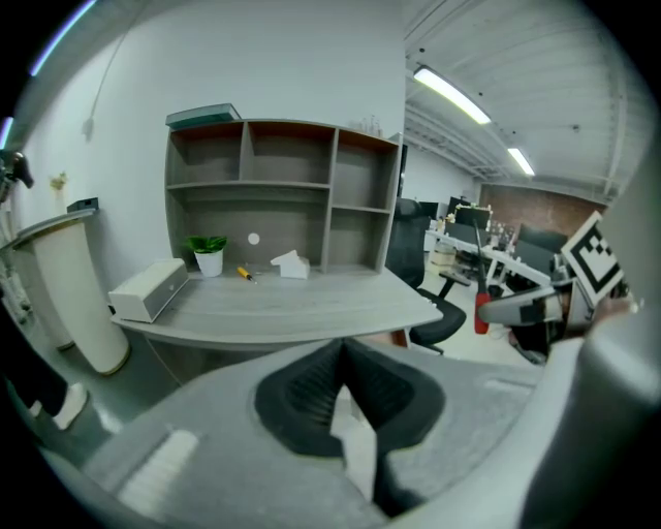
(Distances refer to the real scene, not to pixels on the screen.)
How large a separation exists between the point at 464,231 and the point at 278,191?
8.705 feet

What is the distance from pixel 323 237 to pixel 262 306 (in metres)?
0.330

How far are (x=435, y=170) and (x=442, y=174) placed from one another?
0.276 m

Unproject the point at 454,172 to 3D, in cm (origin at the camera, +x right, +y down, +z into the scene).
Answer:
(331.9, -254.5, 341.2)

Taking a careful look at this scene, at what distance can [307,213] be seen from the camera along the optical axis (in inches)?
25.71

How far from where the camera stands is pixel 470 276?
2.802 metres

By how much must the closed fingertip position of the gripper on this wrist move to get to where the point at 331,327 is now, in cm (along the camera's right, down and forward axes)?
(-2.2, 10.4, 25.1)

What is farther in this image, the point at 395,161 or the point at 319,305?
the point at 395,161

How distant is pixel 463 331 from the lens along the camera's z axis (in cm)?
129.5

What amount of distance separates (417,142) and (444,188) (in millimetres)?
1525

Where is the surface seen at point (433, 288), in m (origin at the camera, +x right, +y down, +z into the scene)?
(1.475, 0.407, 2.158)

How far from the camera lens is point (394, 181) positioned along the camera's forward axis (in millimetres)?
571

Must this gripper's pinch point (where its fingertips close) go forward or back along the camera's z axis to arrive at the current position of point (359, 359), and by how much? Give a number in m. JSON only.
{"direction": "back", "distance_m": 0.023}

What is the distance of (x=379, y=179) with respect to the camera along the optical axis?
65.3 centimetres

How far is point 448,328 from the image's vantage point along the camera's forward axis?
75.2cm

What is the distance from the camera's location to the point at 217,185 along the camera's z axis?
43.4 cm

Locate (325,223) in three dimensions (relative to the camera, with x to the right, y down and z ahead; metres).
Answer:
(-0.040, -0.142, 0.562)

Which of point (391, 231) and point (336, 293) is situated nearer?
point (336, 293)

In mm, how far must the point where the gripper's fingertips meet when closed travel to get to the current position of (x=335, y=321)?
288

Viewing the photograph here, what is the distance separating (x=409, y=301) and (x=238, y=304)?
53.7 cm

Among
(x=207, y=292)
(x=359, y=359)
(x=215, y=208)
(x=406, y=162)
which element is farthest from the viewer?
(x=406, y=162)

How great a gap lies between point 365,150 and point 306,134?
0.263 meters

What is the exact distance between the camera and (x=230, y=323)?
0.320 metres

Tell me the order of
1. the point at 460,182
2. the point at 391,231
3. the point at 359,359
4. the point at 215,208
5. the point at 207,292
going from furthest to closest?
the point at 460,182
the point at 391,231
the point at 215,208
the point at 207,292
the point at 359,359

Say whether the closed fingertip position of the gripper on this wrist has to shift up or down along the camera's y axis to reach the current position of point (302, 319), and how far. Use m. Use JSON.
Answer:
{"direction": "down", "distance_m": 0.092}

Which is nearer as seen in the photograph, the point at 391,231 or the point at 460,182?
the point at 391,231

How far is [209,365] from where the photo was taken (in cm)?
54.6
